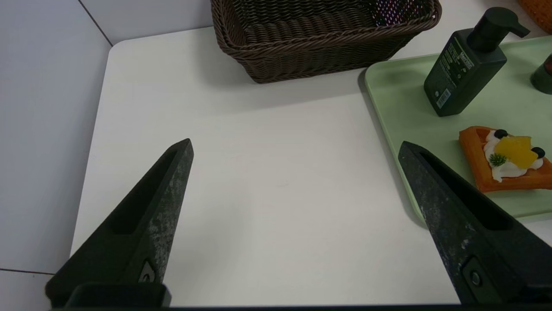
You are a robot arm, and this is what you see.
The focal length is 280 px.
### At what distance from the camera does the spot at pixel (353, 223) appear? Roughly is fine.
Approx. 34 cm.

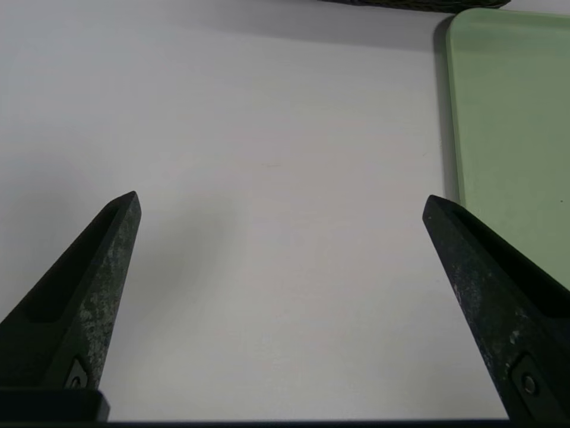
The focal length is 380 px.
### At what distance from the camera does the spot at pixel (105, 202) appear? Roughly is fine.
Approx. 28 cm.

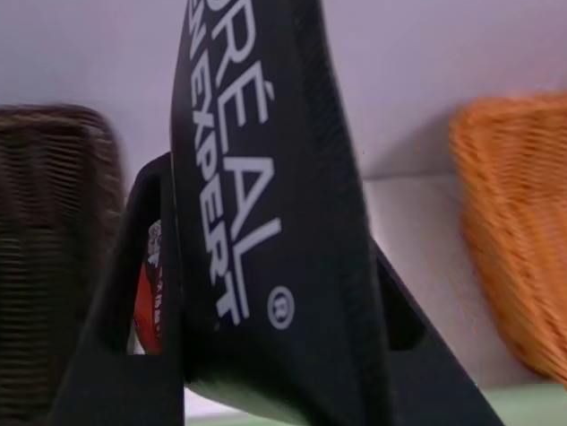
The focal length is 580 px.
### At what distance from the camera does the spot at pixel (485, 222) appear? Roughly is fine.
Approx. 35 cm.

